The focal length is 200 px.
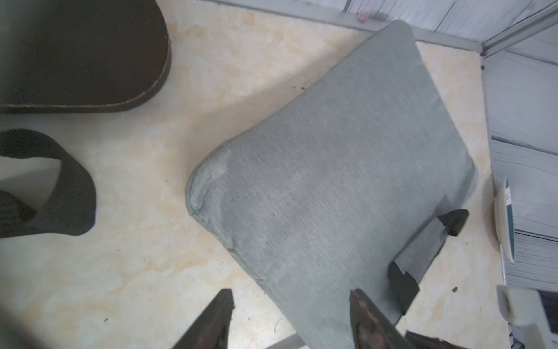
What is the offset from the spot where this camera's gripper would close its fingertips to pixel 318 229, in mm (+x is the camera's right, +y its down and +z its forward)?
(37, -2, 110)

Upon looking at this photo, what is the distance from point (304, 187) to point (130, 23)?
0.657 feet

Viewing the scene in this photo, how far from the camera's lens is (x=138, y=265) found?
0.173m

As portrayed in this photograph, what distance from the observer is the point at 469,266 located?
386mm

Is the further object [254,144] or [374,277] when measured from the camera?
[374,277]

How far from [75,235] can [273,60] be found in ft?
0.812

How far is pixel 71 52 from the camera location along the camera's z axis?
5.58 inches

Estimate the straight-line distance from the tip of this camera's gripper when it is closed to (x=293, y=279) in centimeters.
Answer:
10.6

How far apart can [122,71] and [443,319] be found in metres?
0.556

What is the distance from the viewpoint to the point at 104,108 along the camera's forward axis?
15.3 centimetres

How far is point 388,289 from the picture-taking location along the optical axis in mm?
244

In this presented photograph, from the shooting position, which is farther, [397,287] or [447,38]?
[447,38]

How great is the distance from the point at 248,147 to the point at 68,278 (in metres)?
0.173

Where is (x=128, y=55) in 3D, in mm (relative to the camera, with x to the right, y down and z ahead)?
(-126, -96, 158)

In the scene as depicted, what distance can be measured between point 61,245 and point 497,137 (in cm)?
76.3

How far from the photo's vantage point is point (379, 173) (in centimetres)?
24.7

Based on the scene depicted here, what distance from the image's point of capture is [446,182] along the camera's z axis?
30.1cm

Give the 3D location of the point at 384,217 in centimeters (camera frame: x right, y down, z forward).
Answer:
(12.8, 4.3, 24.7)

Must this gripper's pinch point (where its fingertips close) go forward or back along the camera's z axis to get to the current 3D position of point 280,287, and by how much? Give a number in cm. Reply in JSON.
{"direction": "forward", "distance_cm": 9.4}

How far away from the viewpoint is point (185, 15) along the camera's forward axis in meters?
0.198

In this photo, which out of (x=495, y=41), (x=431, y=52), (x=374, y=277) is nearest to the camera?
(x=374, y=277)

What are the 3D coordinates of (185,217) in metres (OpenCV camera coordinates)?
(-0.095, 0.033, 0.190)

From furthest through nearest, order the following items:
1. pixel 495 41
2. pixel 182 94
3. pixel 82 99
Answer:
1. pixel 495 41
2. pixel 182 94
3. pixel 82 99

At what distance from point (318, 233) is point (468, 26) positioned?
52.2 centimetres

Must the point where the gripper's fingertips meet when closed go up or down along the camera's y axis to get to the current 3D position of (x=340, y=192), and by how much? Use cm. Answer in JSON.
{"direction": "up", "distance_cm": 3.8}

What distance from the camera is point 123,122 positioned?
170 millimetres
